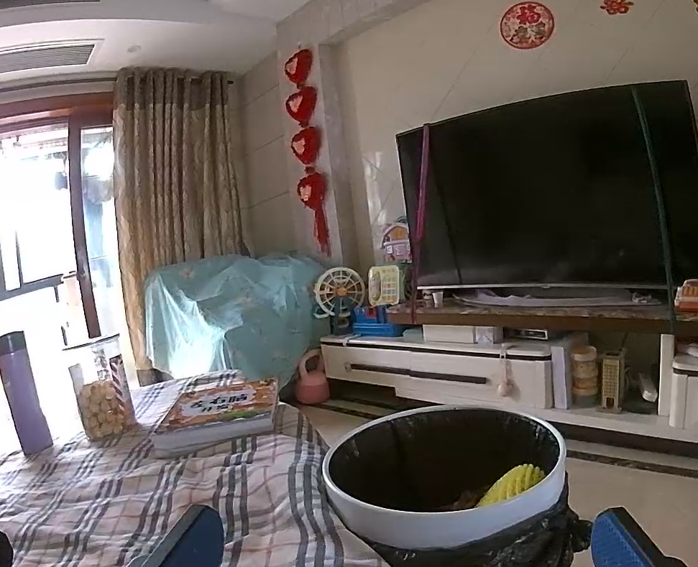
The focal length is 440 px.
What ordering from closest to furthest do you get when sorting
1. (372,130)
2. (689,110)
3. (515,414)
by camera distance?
(515,414), (689,110), (372,130)

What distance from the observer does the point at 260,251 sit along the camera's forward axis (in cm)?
305.9

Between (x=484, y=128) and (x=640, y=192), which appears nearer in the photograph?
(x=640, y=192)

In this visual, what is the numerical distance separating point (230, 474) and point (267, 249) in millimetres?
2711

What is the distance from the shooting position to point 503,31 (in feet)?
5.441

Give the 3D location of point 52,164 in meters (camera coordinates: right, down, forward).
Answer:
(-2.495, -1.148, 3.048)

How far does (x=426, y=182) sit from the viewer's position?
5.877 feet

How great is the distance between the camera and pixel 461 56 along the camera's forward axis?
1.823 metres

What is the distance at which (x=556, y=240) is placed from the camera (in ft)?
4.655

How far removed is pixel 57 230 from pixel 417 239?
3.340 m

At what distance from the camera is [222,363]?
6.228ft

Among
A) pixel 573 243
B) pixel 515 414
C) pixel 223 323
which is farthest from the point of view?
pixel 223 323

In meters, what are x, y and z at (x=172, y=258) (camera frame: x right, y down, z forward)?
(-1.137, -0.203, 2.718)

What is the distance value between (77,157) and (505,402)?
285.5 cm

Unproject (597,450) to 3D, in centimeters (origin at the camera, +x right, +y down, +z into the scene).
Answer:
(77.8, 49.9, 115.2)

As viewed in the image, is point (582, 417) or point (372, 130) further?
point (372, 130)

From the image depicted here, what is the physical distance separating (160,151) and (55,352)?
2098 mm

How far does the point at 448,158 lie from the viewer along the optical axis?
170.2cm

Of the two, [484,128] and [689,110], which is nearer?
[689,110]

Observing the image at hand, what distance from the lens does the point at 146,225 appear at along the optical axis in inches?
101.59

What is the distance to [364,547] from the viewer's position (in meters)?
0.249

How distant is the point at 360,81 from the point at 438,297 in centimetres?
132.3

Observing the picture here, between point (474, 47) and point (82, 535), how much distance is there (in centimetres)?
212.0
